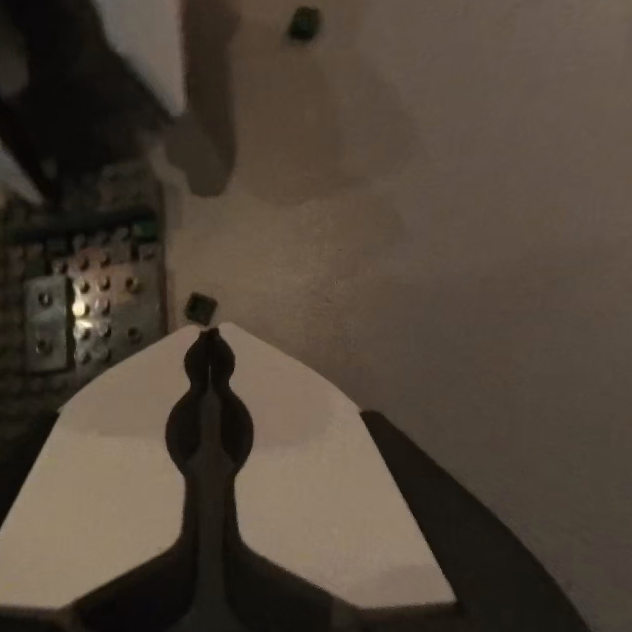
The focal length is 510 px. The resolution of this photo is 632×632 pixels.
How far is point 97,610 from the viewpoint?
0.057 meters

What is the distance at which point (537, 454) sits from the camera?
5.66 inches

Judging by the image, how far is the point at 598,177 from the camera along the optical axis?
0.531ft

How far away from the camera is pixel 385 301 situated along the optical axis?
157mm

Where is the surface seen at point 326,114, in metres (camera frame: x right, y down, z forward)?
(0.000, -0.063, 0.174)

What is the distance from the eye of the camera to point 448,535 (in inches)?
2.96

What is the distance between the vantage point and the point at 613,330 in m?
0.151

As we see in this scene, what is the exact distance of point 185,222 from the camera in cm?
16.9

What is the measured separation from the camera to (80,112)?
0.602ft

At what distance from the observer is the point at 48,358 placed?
15.5 cm
